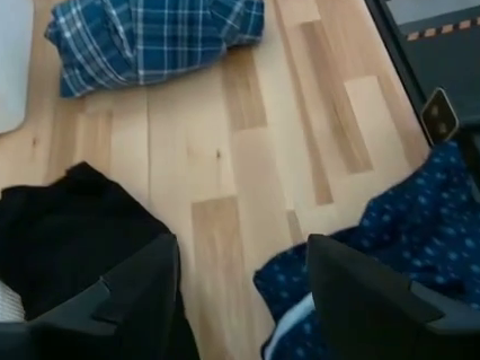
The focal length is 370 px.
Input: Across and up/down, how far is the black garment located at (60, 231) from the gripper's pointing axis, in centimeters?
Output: 13.9 to the left and 8.6 down
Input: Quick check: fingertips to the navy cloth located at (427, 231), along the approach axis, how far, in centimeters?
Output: 14.3
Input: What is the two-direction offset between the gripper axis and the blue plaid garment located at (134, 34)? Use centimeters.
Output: 8.8 to the left and 8.1 up
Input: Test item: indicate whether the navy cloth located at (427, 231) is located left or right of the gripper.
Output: right
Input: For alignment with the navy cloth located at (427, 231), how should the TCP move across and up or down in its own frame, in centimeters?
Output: 15.0 to the right and 6.2 down
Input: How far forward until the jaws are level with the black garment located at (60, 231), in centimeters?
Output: 19.0
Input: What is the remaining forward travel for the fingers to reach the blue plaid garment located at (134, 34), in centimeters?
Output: 32.1
